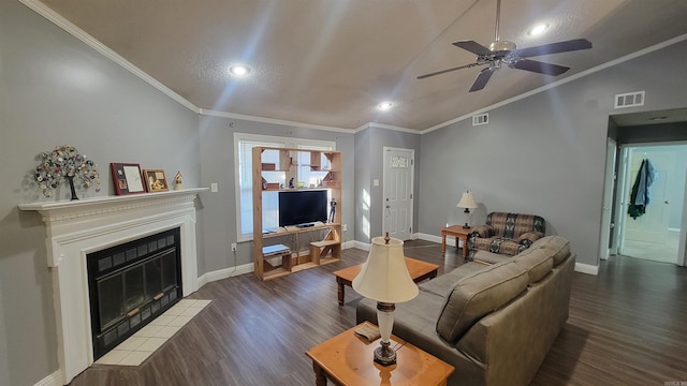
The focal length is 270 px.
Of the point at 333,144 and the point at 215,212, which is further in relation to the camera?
the point at 333,144

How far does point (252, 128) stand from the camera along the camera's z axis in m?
4.20

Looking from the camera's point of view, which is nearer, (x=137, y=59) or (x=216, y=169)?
(x=137, y=59)

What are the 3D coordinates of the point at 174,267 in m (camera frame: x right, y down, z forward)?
(-2.02, 0.89, 3.23)

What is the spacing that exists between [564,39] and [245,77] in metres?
3.61

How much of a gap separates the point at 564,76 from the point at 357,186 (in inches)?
149

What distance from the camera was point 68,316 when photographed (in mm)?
1974

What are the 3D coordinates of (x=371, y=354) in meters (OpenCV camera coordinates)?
(0.16, 0.90, 1.50)

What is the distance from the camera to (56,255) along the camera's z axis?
74.1 inches

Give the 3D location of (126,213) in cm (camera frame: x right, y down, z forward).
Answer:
(-198, 19, 246)

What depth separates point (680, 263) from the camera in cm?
438

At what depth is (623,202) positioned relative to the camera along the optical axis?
4988mm

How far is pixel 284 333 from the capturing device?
2.60m

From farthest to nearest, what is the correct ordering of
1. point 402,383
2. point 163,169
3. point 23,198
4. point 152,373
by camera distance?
point 163,169, point 152,373, point 23,198, point 402,383

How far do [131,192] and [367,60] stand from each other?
2688 millimetres

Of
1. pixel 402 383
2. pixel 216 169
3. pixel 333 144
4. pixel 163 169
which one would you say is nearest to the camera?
pixel 402 383

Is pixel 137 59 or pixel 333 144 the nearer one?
pixel 137 59

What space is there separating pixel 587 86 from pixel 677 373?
3720 mm

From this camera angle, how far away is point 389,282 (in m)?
1.30

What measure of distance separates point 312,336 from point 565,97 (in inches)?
198

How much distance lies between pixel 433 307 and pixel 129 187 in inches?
113

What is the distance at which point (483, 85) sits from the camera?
2750 mm

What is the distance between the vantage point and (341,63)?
2.94m
